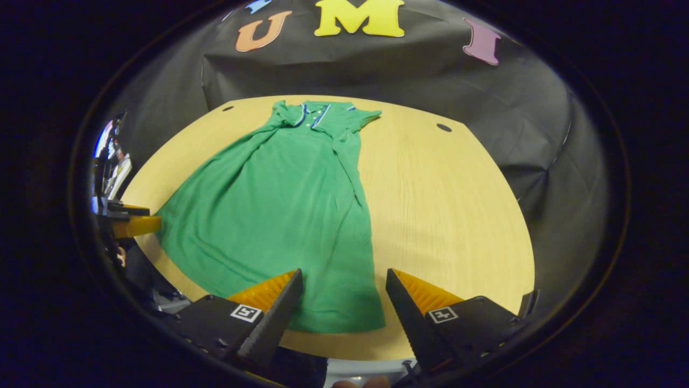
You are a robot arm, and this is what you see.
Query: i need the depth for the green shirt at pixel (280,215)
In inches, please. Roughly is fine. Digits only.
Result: 8
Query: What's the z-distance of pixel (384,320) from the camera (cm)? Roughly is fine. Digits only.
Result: 13
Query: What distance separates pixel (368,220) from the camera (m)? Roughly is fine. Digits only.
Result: 0.22
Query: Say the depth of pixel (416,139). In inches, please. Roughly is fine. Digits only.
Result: 15
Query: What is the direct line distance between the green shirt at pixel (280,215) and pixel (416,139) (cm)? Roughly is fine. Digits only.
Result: 36
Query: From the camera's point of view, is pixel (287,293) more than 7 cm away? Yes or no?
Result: Yes
